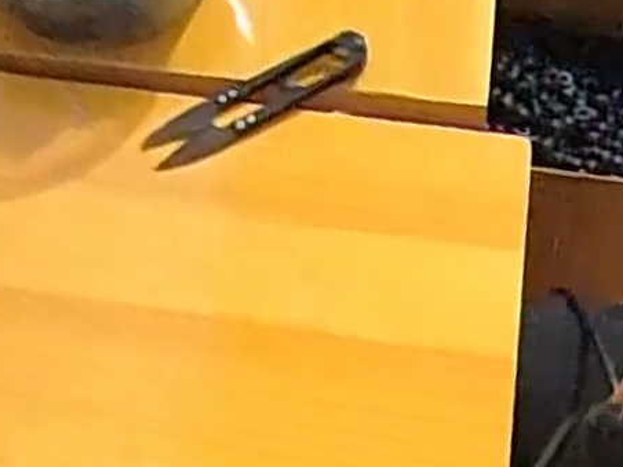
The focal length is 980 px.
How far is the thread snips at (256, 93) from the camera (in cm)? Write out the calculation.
Endpoints: (144, 151), (367, 40)
Physical size ~ 10.4 cm
Apparent size = sqrt((367 - 144)**2 + (151 - 40)**2) = 249 px
Distance from the camera = focal length * physical size / apparent size = 980 * 10.4 / 249 = 40.9 cm
